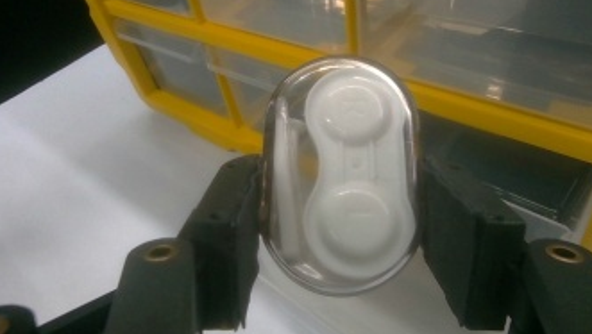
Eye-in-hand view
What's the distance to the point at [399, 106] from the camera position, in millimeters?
Looks like 87mm.

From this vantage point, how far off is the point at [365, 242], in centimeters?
The camera is 8.0cm from the point at [365, 242].

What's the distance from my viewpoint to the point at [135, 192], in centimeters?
Maybe 33.3cm.

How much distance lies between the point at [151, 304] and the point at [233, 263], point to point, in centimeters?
Just about 1.8cm.

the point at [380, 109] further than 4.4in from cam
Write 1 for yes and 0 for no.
0

